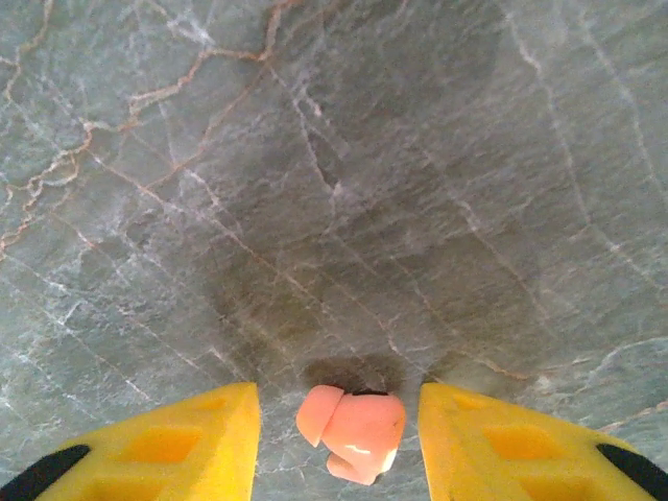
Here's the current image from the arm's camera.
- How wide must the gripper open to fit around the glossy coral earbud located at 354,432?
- ~2.3 centimetres.
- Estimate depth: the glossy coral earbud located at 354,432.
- ~8.6 centimetres.
